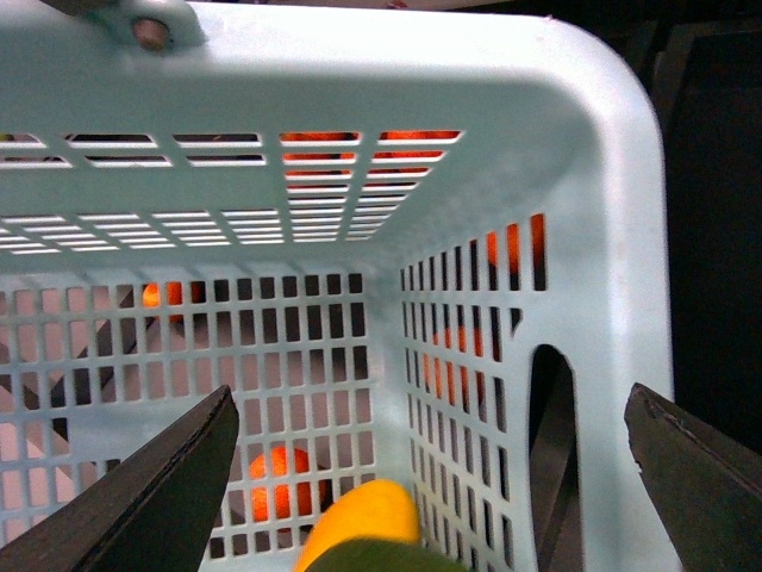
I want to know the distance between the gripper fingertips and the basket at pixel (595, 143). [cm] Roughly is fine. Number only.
9
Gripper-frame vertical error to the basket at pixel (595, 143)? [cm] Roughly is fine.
up 4
